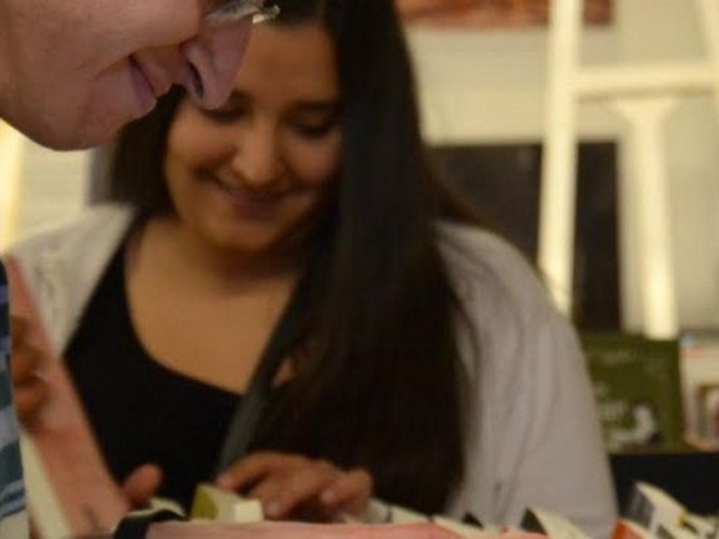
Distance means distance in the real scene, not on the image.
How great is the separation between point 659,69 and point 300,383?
6.28ft

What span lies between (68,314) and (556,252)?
178cm

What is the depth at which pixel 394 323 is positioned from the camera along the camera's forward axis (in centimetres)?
204

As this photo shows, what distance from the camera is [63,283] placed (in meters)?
2.20

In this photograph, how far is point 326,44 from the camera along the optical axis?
2.04 metres

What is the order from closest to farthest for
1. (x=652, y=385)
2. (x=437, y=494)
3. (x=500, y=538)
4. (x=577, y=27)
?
(x=500, y=538), (x=437, y=494), (x=652, y=385), (x=577, y=27)

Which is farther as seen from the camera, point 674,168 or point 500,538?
point 674,168

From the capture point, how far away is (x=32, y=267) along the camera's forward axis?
2.19 meters

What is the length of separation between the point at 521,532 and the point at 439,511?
0.66 m

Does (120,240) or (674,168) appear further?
(674,168)

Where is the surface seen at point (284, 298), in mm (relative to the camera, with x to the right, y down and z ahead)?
(-80, 31, 2143)

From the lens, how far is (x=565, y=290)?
358cm

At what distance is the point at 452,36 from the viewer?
443cm

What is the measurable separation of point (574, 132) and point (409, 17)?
1.86ft

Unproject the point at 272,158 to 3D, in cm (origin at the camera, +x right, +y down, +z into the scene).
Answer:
(-9, -11, 203)

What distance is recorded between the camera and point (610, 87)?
3802 mm

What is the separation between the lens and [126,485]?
6.47ft

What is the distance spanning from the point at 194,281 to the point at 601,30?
2413 mm

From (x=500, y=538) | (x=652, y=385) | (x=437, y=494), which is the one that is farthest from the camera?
(x=652, y=385)

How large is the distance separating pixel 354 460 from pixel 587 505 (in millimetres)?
243

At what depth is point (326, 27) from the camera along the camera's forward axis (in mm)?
2039

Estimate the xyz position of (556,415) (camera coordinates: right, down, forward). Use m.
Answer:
(0.21, 0.15, 2.08)

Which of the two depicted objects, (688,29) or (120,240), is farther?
(688,29)
